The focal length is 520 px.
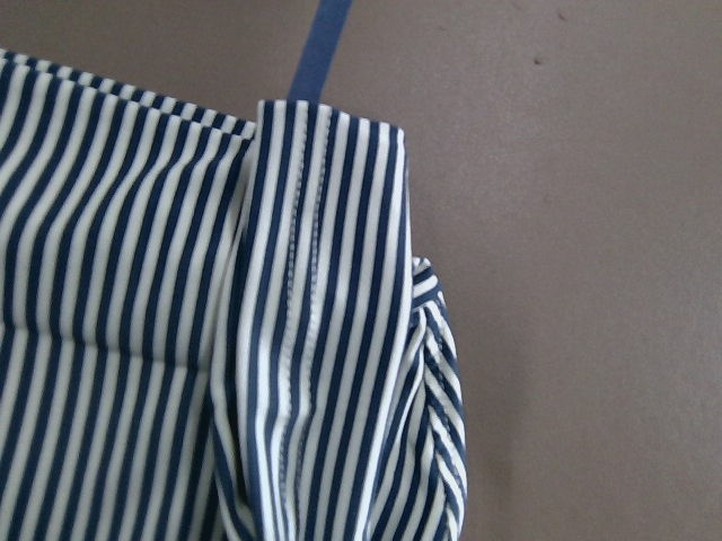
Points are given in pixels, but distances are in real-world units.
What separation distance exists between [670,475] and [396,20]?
18.3 cm

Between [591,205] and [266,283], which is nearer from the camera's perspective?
[266,283]

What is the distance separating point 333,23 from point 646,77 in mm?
119

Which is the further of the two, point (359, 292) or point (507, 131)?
point (507, 131)

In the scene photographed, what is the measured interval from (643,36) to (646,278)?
0.301 feet

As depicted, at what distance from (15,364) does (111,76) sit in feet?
0.282

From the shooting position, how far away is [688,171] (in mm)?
196

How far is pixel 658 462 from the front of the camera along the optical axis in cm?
18.0

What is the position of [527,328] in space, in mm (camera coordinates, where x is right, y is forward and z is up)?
(55, 175, -20)

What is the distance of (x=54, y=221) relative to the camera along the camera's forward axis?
14.1cm

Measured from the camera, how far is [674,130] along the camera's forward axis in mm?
196

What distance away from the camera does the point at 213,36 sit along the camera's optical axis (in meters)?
0.162

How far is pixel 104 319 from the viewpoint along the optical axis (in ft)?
0.460

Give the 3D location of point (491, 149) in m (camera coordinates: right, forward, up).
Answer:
(0.044, 0.179, 0.041)

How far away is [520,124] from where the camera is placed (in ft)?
0.597

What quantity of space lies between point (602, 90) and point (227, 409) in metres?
0.169

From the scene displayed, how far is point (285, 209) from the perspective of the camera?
0.145 m

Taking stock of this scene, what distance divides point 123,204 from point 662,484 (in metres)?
0.197

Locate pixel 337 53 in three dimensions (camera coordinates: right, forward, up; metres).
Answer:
(-0.008, 0.170, 0.070)

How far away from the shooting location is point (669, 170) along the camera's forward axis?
194 millimetres

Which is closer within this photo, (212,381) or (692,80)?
(212,381)
